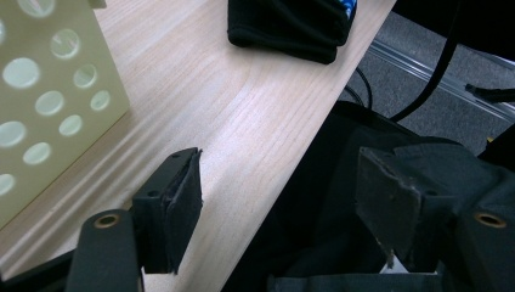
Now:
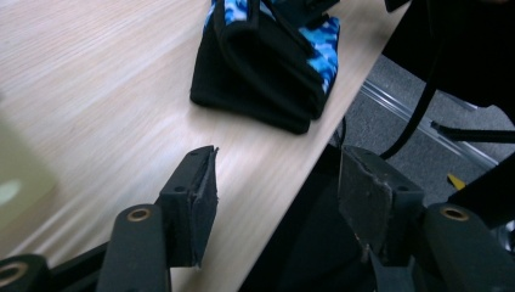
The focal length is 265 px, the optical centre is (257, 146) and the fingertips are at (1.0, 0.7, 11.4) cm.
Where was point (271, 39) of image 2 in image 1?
out of view
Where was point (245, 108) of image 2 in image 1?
[277, 41]
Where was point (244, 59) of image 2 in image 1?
out of view
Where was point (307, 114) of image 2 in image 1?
[334, 41]
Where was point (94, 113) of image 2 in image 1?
[150, 55]
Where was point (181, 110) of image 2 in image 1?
[221, 49]
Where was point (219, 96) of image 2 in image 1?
[253, 32]
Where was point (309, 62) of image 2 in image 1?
out of view
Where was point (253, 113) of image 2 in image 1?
[284, 46]
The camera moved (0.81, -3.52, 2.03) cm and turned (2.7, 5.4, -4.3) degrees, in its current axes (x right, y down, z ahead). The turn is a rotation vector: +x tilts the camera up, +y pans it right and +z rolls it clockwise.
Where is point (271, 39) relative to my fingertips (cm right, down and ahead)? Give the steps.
Same point in image 1: out of view, so can't triangulate
Depth by eye ≈ 15.0 cm
Right of the camera = (x − centre x) × depth ÷ focal length = (271 − 257) × 15.0 ÷ 265 = 0.8 cm
Down from the camera = (y − centre y) × depth ÷ focal length = (39 − 146) × 15.0 ÷ 265 = -6.1 cm
Offset = (right, down, depth) − fingertips = (0.8, -6.1, 15.0) − (1.0, 0.7, 11.4) = (-0.2, -6.8, 3.6) cm
Between the fingers? no
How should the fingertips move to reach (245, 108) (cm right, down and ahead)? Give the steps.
Same point in image 1: (277, 41)
Lens distortion: small
Corrected for the turn = (277, 41) rotated by (-2.7, -5.4, 4.3) degrees = (259, 56)
Shift in y = 56 − 108 = -52 px
Pixels from centre = 56 − 146 = -90 px
Depth = (focal length × move down − pixels from centre × move ahead) ÷ shift = (265 × (-3.52) − (-90) × 2.03) ÷ (-52) = (-932.8 − (-182.7)) ÷ (-52) = -750.1 ÷ (-52) = 14.4 cm
Right of the camera = (x − centre x) × depth ÷ focal length = (245 − 257) × 14.4 ÷ 265 = -0.7 cm
Down from the camera = (y − centre y) × depth ÷ focal length = (108 − 146) × 14.4 ÷ 265 = -2.1 cm
Offset = (right, down, depth) − fingertips = (-0.7, -2.1, 14.4) − (1.0, 0.7, 11.4) = (-1.7, -2.8, 3.0) cm
Between the fingers? no
